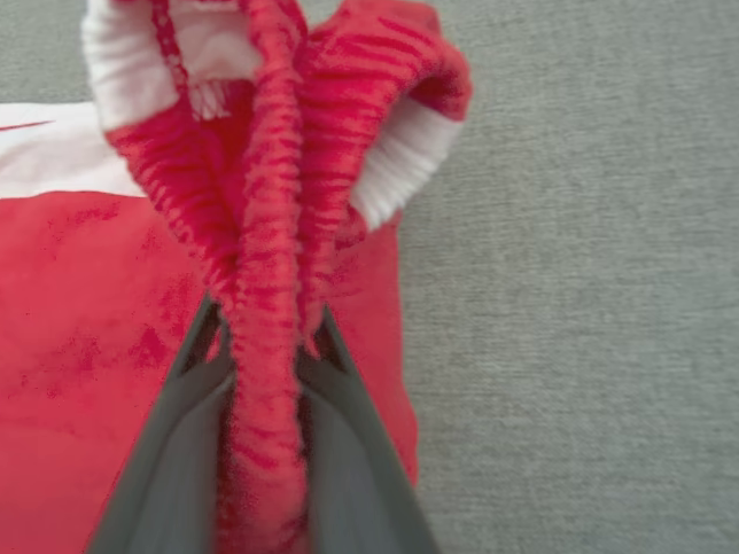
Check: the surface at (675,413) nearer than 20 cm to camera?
Yes
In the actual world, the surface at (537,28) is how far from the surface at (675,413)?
In the real scene, the surface at (537,28) and the surface at (675,413) are separated by 12 cm, point to point.
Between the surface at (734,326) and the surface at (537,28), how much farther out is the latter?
The front-to-back separation from the surface at (734,326) back to the surface at (537,28) is 3 cm.
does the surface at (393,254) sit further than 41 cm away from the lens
No
